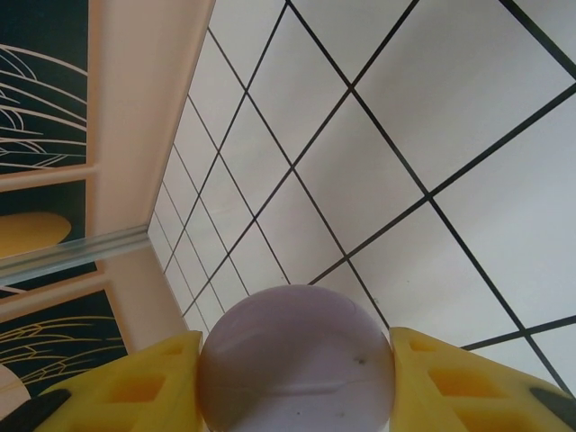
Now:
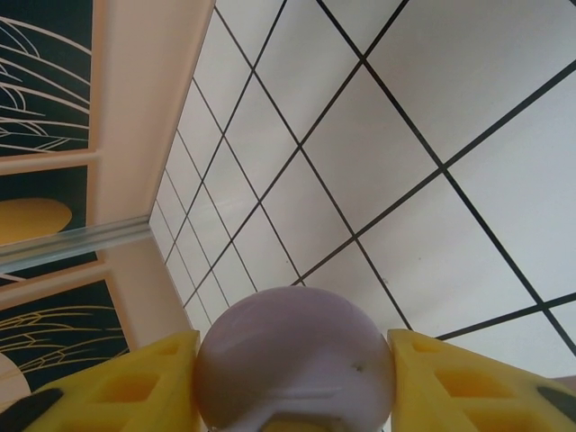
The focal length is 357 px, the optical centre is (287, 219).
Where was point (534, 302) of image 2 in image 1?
[516, 328]
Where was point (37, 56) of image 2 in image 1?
[34, 79]
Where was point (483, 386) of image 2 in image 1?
on the gripper
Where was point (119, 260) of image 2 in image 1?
[118, 270]
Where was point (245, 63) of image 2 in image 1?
[238, 84]
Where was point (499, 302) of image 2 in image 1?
[483, 327]
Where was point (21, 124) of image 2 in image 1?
[19, 143]
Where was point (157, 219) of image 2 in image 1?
[155, 229]
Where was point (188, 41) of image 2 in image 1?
[183, 60]
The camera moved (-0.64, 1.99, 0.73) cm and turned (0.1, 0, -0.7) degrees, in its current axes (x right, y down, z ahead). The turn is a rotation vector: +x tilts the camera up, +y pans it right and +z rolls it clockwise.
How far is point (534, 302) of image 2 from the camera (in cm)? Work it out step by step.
In image 1: (516, 328)
Lens distortion: small
Corrected for the turn = (516, 328) rotated by (-0.1, 0, 0.7) degrees = (515, 331)
Shift in y = 331 − 302 = 29 px
Pixels from centre = 331 − 219 = 112 px
Depth = (focal length × move down − pixels from centre × move ahead) / shift = (357 × 1.99 − 112 × 0.73) / 29 = (710.43 − 81.76) / 29 = 628.67 / 29 = 21.7 cm
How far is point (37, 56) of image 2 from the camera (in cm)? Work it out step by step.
In image 1: (34, 79)
Lens distortion: small
Corrected for the turn = (34, 79) rotated by (-0.1, 0, 0.7) degrees = (36, 77)
Shift in y = 77 − 56 = 21 px
Pixels from centre = 77 − 219 = -142 px
Depth = (focal length × move down − pixels from centre × move ahead) / shift = (357 × 1.99 − (-142) × 0.73) / 21 = (710.43 − (-103.66)) / 21 = 814.09 / 21 = 38.8 cm
